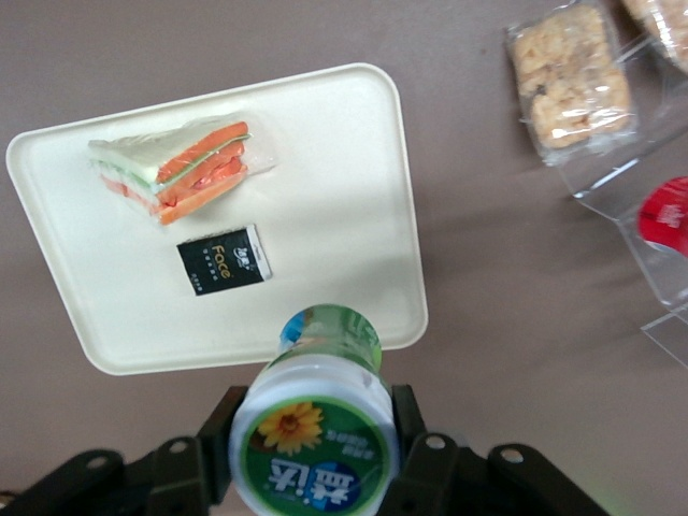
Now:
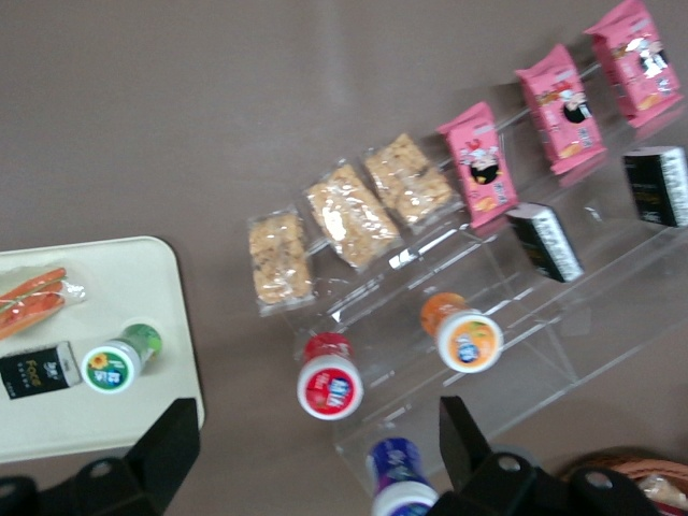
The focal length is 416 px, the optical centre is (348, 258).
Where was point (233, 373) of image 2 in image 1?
[467, 262]
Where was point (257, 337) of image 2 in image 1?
[504, 210]
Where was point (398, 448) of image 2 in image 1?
out of view
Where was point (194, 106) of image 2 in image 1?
out of view
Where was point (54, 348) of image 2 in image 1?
[243, 231]
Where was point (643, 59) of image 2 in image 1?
out of view
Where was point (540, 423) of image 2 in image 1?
out of view
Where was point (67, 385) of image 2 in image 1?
[261, 277]
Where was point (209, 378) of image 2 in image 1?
[432, 270]
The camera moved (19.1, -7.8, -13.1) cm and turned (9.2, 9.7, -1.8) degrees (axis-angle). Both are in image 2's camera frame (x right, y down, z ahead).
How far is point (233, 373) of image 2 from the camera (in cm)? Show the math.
In image 1: (467, 262)
Lens distortion: small
With the camera's turn undone = (467, 262) rotated by (-9.2, -9.7, 1.8) degrees = (394, 331)
Parallax in x = 394 - 233 = 161 px
Pixels from centre = 394 - 348 = 46 px
Depth = (focal length × move right - pixels from centre × move ahead) / parallax = (416 × 19.1 - 46 × (-13.1)) / 161 = (7945.6 - (-602.6)) / 161 = 8548.2 / 161 = 53.1 cm
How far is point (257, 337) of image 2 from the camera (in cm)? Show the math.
In image 1: (504, 210)
Lens distortion: small
With the camera's turn undone = (504, 210) rotated by (-9.2, -9.7, 1.8) degrees = (427, 281)
Parallax in x = 427 - 257 = 170 px
Pixels from centre = 427 - 348 = 79 px
Depth = (focal length × move right - pixels from centre × move ahead) / parallax = (416 × 19.1 - 79 × (-13.1)) / 170 = (7945.6 - (-1034.9)) / 170 = 8980.5 / 170 = 52.8 cm
